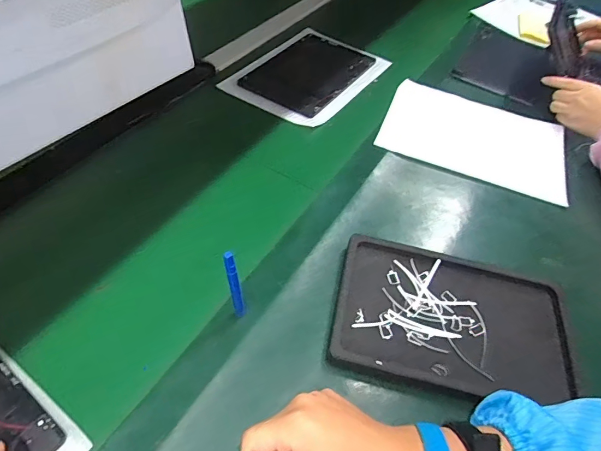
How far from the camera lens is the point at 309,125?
2.088ft

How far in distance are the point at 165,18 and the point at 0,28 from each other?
7.66 inches

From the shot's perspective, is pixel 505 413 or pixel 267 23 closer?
pixel 505 413

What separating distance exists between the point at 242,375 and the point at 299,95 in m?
0.475

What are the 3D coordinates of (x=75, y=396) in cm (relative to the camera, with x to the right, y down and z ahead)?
(-20.1, 15.3, 36.9)

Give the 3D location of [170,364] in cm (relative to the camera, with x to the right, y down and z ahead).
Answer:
(-12.3, 13.1, 39.1)

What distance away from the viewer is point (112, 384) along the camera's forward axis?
0.379 meters

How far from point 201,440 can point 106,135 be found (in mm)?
446

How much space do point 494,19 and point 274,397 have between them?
1183 mm

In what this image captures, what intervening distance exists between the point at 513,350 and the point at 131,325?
389mm

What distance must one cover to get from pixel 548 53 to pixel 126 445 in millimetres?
833

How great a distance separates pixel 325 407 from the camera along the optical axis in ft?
1.072

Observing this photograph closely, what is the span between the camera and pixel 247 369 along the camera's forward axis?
38.6 centimetres

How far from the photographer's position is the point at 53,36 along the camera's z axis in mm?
384

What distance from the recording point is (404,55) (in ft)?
2.762

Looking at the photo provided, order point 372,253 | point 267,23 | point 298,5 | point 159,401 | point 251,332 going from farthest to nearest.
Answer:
point 298,5 > point 267,23 > point 372,253 > point 251,332 > point 159,401

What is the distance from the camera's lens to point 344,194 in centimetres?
54.7

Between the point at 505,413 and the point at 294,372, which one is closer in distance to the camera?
the point at 505,413

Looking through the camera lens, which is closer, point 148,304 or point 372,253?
point 148,304

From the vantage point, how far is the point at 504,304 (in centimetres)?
44.3

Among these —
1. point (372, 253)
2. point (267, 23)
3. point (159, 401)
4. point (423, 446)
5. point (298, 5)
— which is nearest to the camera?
point (423, 446)

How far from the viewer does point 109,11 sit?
429 millimetres

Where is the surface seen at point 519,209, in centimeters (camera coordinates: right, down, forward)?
(28.1, -2.1, 52.8)
